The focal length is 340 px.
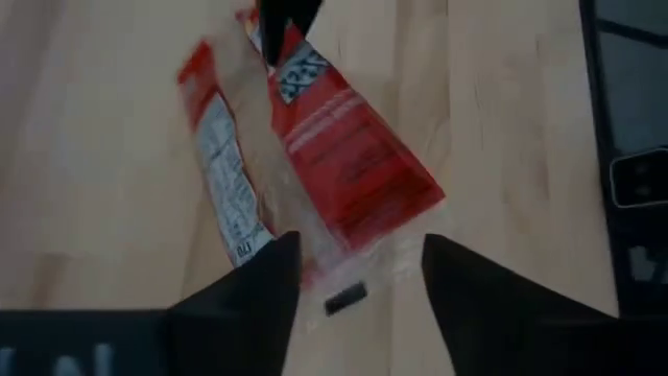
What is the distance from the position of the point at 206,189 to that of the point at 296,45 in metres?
0.124

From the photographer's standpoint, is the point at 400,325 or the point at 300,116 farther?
the point at 400,325

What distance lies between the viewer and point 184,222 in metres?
0.211

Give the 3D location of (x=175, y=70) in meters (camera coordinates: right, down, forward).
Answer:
(-0.111, -0.083, 0.232)

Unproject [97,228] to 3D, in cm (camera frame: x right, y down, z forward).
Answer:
(-14.2, 2.2, 20.0)

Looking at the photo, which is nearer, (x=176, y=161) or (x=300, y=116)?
(x=300, y=116)

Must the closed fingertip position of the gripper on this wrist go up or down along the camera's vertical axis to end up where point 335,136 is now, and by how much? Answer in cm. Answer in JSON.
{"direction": "up", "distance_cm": 3.9}

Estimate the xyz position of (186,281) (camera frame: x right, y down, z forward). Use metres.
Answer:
(-0.091, 0.055, 0.204)

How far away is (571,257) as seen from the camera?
269 millimetres

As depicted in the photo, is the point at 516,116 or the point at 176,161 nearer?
the point at 176,161

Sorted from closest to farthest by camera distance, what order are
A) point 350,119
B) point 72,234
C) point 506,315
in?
point 506,315 → point 350,119 → point 72,234

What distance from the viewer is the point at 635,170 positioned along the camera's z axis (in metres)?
0.268

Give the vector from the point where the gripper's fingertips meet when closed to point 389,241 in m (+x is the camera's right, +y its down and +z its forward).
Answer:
(0.027, 0.017, 0.129)

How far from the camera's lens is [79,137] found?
20.8cm

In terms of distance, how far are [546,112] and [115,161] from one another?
338mm

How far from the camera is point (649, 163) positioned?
260 millimetres

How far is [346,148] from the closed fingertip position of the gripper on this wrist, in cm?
3.8

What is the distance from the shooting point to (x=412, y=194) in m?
0.119

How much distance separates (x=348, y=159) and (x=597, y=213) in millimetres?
271

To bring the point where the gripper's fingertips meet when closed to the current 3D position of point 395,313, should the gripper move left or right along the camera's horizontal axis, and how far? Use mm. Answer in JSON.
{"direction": "right", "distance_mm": 30}

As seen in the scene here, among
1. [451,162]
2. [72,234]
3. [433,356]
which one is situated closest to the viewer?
[72,234]

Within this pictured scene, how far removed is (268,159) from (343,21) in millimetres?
180

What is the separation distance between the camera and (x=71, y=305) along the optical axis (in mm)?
188

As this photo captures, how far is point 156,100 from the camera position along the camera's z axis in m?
0.224

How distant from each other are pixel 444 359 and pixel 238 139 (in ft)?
0.644

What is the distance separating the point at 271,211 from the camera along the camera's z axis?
14.5cm

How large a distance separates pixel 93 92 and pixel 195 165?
0.264ft
